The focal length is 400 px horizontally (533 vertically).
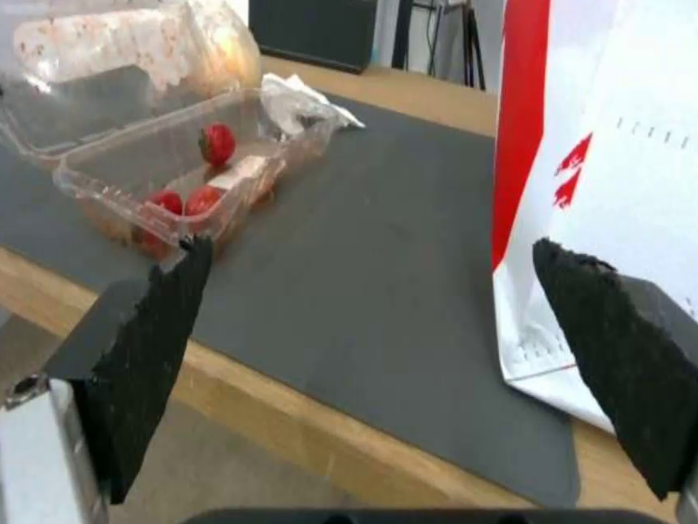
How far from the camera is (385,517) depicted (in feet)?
0.16

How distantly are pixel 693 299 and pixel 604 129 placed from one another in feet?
0.18

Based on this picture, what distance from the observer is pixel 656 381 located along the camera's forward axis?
0.08 m

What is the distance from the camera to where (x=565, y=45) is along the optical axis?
15.9 cm

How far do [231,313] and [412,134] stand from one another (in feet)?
1.00

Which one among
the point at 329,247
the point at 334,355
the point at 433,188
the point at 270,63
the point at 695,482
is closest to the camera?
the point at 695,482

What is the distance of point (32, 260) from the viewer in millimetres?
203

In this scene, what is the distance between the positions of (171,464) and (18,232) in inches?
38.49

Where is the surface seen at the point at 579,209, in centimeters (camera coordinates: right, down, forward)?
(9.2, -1.6, 15.7)

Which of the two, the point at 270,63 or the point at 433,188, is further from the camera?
the point at 270,63

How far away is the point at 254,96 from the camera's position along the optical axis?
369 mm

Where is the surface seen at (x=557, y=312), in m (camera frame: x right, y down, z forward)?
(0.059, 0.011, 0.113)

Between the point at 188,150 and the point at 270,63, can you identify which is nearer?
the point at 188,150

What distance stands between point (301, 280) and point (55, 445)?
6.42 inches

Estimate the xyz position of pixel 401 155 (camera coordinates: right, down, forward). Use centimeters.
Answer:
(5.2, -7.8, 38.9)

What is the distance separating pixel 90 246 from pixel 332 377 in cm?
14.8

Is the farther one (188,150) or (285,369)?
(188,150)

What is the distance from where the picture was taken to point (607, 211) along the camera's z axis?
0.499ft

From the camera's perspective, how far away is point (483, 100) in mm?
626

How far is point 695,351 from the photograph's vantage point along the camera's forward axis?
2.99 inches

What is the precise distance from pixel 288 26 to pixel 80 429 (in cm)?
66.6

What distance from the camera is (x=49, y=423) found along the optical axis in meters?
0.07

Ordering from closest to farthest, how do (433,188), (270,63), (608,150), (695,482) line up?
(695,482) < (608,150) < (433,188) < (270,63)
